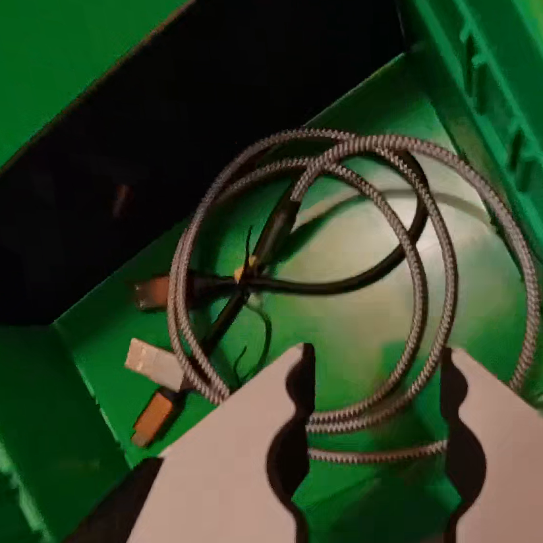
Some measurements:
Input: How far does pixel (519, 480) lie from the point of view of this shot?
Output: About 7.7 cm from the camera.
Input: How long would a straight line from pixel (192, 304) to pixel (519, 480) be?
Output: approx 17.1 cm
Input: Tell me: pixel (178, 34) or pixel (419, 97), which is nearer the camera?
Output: Pixel (178, 34), by the look of it.
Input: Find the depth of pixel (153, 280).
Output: Its depth is about 23.3 cm.
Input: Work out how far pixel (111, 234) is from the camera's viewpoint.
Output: Depth: 22.2 cm.
